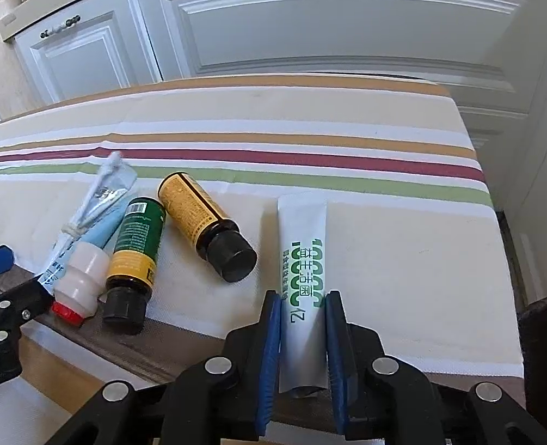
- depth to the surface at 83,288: 14.1 centimetres.
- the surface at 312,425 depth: 10.6 centimetres.
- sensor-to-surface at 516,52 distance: 43.9 centimetres.
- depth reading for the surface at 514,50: 43.9 centimetres.
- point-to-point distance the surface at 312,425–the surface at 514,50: 66.6 centimetres.
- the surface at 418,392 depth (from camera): 6.4 centimetres.
